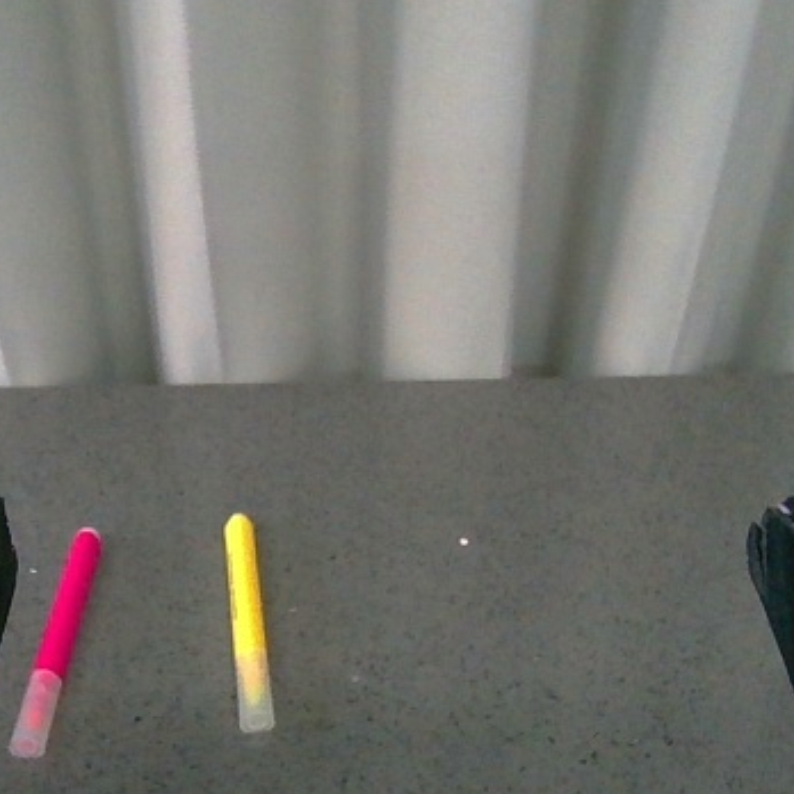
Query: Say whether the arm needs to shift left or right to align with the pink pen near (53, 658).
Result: Left
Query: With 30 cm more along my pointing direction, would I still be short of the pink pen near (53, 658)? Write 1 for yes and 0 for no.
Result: 0
